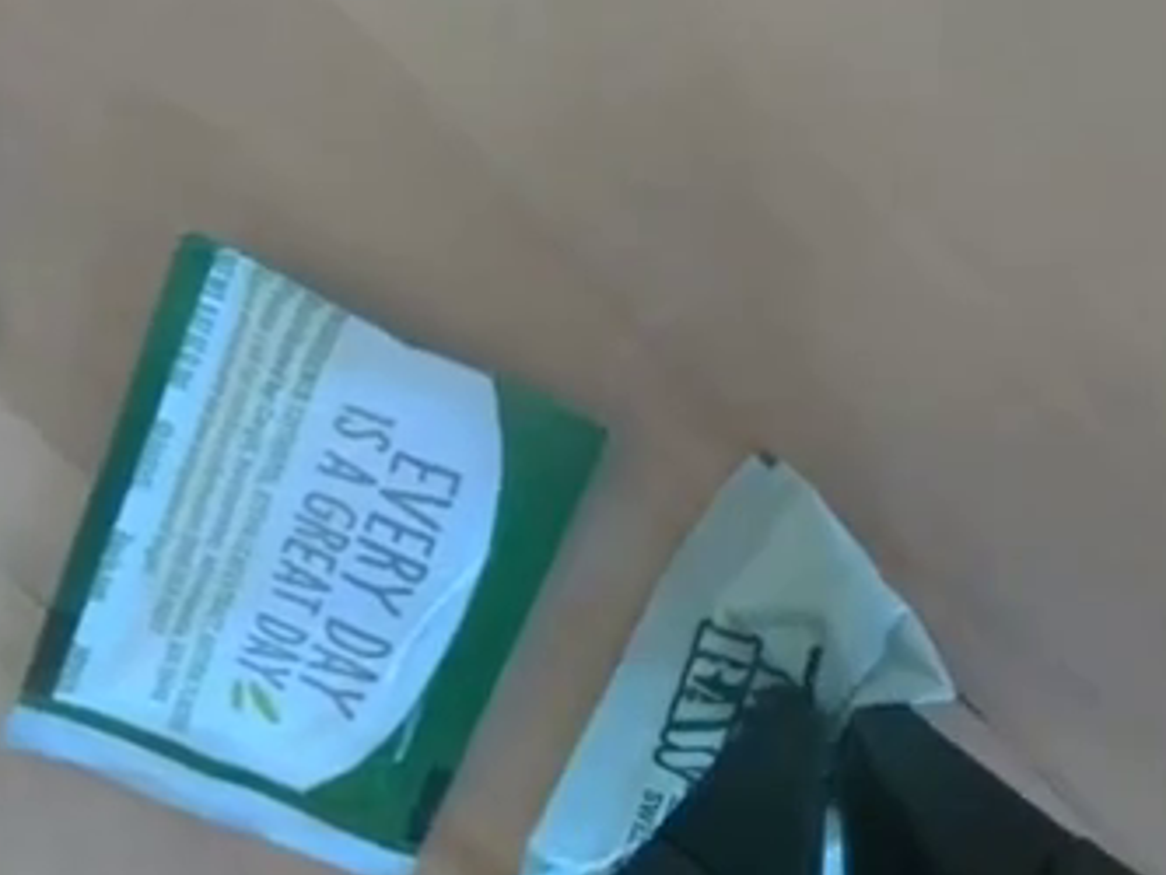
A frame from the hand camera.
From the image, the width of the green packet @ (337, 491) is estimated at 4.1 cm.
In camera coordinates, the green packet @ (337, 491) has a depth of 10.6 cm.
